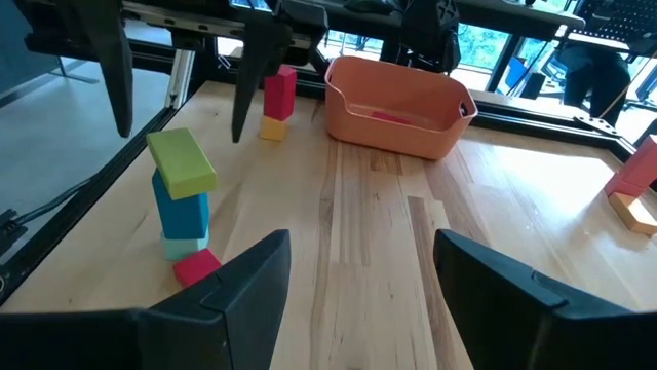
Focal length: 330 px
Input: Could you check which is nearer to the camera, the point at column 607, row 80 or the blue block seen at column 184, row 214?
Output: the blue block seen at column 184, row 214
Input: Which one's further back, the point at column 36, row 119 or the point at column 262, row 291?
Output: the point at column 36, row 119
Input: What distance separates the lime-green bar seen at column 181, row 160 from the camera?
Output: 22.0 cm
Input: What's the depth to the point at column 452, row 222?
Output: 38.0 cm
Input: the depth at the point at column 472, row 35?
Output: 308.9 cm
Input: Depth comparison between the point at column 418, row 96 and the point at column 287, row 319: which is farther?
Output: the point at column 418, row 96
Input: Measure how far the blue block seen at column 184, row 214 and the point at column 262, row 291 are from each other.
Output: 19.1 cm
